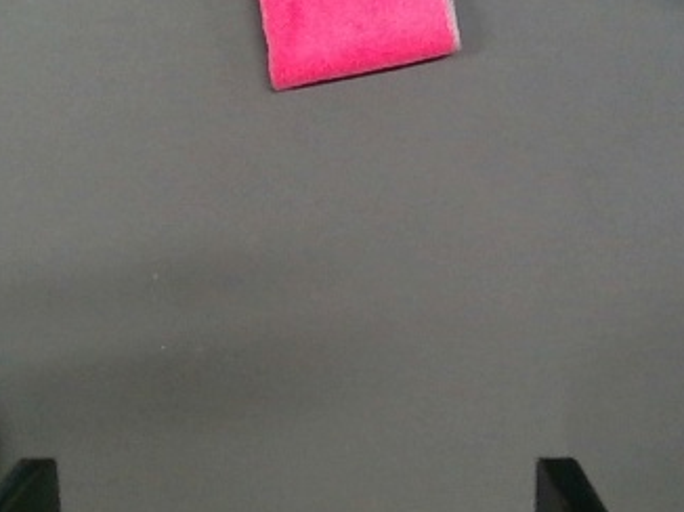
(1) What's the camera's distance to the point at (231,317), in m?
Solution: 0.573 m
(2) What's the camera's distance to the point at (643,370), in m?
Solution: 0.575 m
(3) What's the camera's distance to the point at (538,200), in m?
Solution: 0.543 m
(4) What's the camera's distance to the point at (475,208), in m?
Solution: 0.546 m
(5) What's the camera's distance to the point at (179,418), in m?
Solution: 0.597 m
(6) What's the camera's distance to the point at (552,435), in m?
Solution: 0.592 m
